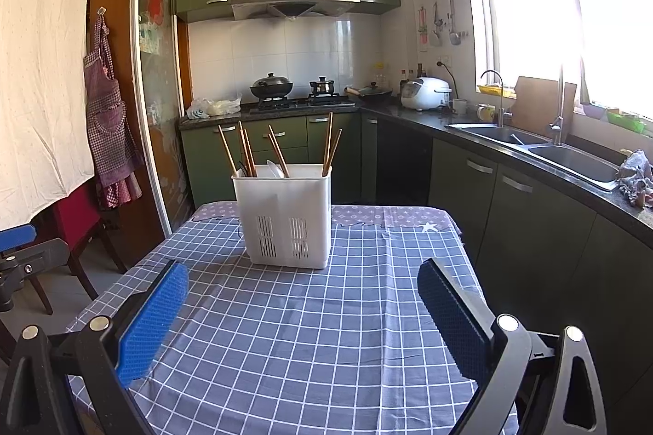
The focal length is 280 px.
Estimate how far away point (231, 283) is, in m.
0.424
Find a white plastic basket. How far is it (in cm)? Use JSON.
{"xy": [284, 213], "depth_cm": 41.5}
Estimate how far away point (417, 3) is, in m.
1.736
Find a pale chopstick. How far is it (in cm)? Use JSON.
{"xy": [328, 162], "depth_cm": 42.9}
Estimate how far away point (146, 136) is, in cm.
124.8
